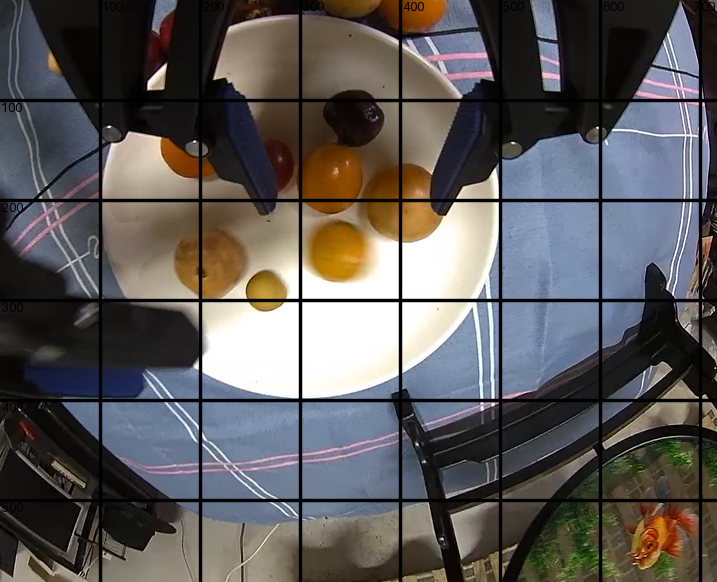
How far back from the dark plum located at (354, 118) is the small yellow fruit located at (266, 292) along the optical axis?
Around 5.0 centimeters, I think.

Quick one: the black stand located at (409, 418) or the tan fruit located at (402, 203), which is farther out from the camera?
It would be the black stand.

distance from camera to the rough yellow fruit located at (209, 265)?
It's 17.3 centimeters away.

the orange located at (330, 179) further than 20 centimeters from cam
No.

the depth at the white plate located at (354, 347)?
Estimated at 23.0 centimeters.

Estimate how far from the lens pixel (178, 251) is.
17.0 centimeters.

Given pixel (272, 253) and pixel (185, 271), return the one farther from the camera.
That would be pixel (272, 253).

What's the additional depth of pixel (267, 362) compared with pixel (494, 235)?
Looks like 5.5 centimeters.

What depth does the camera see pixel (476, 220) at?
Around 17.7 centimeters.

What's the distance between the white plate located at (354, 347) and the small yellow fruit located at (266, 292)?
Roughly 7.9 centimeters in a straight line.

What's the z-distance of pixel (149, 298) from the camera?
The depth is 18.9 centimeters.

